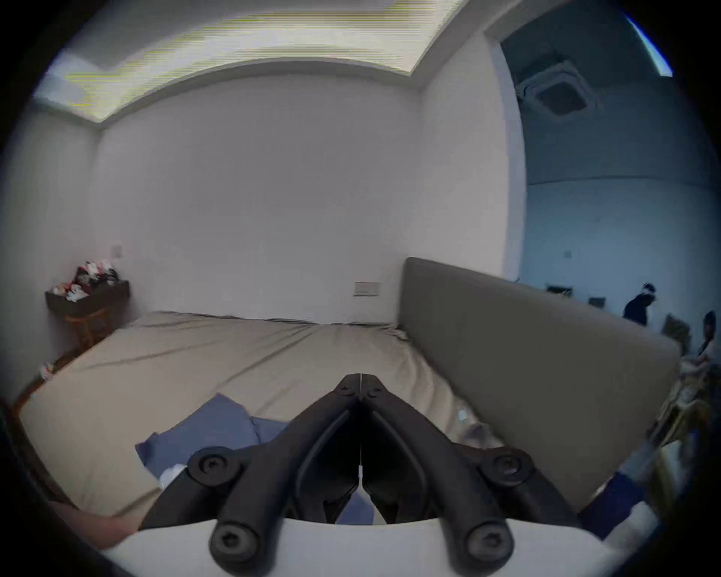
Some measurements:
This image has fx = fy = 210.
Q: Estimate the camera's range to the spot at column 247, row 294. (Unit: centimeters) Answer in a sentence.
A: In this image, the depth of the spot at column 247, row 294 is roughly 132.7 cm.
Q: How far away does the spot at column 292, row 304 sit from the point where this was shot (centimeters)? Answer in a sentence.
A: Looking through the camera, the spot at column 292, row 304 is about 140.8 cm away.
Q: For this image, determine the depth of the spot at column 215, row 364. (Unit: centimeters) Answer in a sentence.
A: The camera is separated from the spot at column 215, row 364 by 79.9 cm.
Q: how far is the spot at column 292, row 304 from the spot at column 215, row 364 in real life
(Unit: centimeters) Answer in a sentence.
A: As the crow flies, the spot at column 215, row 364 to the spot at column 292, row 304 is 68.6 cm.
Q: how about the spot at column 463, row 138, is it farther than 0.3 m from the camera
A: Yes.
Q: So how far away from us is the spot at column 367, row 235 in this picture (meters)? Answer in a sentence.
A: Relative to the camera, the spot at column 367, row 235 sits at a depth of 1.398 m.
